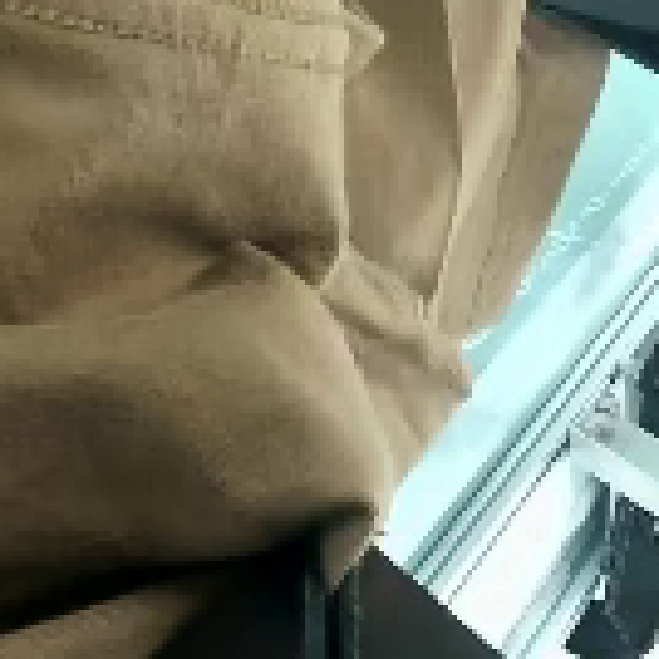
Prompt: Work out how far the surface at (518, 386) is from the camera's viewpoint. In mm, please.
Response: 483

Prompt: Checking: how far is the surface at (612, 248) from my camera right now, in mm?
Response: 538

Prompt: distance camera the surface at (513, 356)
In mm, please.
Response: 472

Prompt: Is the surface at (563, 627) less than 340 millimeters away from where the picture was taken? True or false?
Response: false

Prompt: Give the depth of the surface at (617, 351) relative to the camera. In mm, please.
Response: 560

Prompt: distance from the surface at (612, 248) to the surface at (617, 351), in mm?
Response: 53

